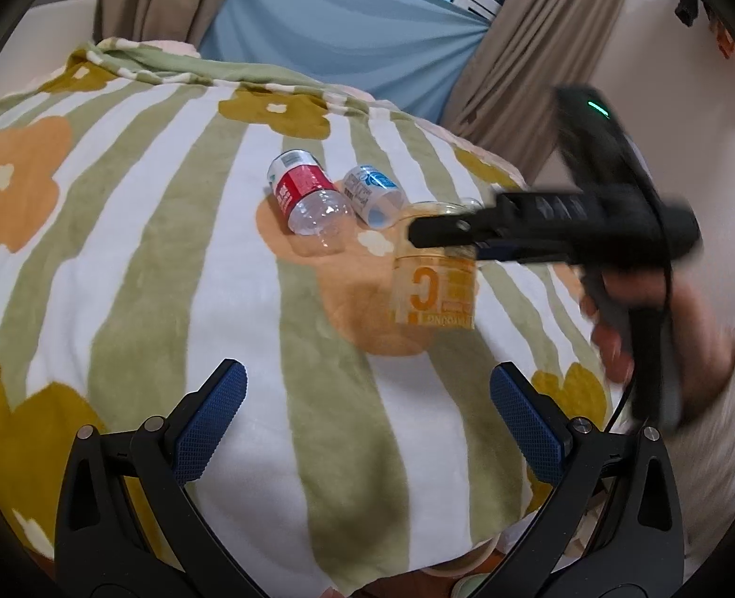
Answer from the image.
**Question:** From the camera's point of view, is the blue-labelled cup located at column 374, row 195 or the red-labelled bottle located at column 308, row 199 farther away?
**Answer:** The blue-labelled cup

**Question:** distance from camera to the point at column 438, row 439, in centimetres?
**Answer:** 20.4cm

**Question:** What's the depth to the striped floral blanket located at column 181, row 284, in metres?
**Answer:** 0.195m

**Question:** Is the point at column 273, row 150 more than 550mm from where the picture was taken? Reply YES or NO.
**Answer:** NO

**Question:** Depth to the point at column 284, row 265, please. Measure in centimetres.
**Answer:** 25.8cm

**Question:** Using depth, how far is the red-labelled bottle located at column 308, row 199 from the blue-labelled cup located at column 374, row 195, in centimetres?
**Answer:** 9.8cm

